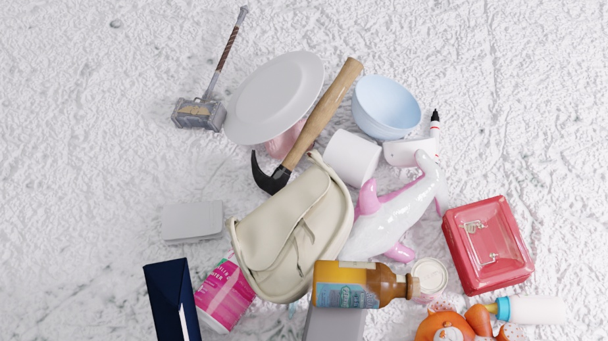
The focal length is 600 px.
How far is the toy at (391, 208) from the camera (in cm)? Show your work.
Opposite edges: (422, 149), (347, 261)
Real size parallel to the image plane ≈ 25.1 cm
Size in the image = √((422 - 347)² + (261 - 149)²) = 135 px
Depth = focal length × real size / size in the image = 600 × 25.1 / 135 = 111.6 cm
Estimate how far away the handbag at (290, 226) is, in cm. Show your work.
Opposite edges: (244, 276), (348, 190)
Real size parallel to the image plane ≈ 22.0 cm
Size in the image = √((348 - 244)² + (276 - 190)²) = 135 px
Depth = focal length × real size / size in the image = 600 × 22.0 / 135 = 97.8 cm
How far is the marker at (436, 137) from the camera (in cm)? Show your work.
Opposite edges: (435, 108), (435, 160)
Real size parallel to the image plane ≈ 10.6 cm
Size in the image = 160 - 108 = 52 px
Depth = focal length × real size / size in the image = 600 × 10.6 / 52 = 122.3 cm
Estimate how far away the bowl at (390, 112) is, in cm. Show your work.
Opposite edges: (351, 108), (420, 108)
Real size parallel to the image plane ≈ 13.9 cm
Size in the image = 420 - 351 = 69 px
Depth = focal length × real size / size in the image = 600 × 13.9 / 69 = 120.9 cm
